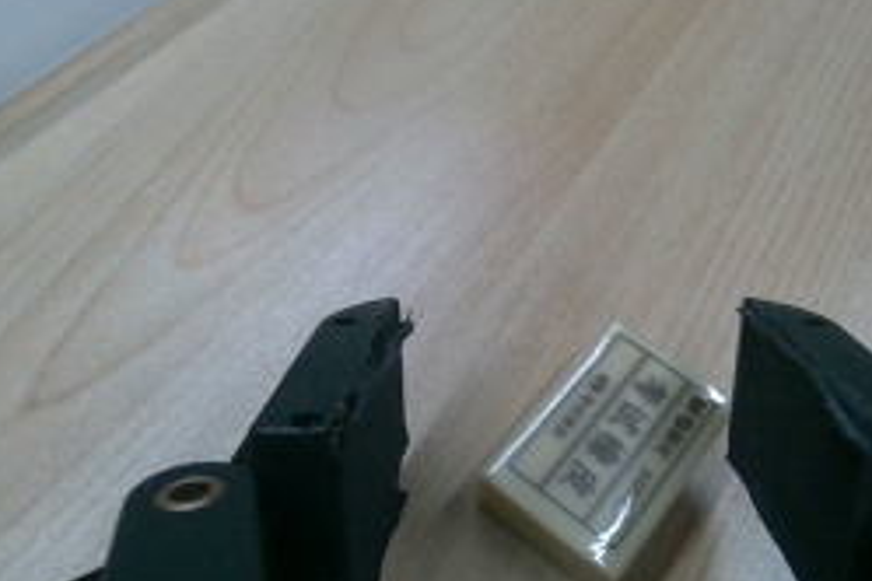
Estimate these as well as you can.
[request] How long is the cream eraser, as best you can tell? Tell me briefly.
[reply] It's about 3.3 centimeters long.
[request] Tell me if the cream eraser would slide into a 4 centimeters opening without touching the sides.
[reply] yes
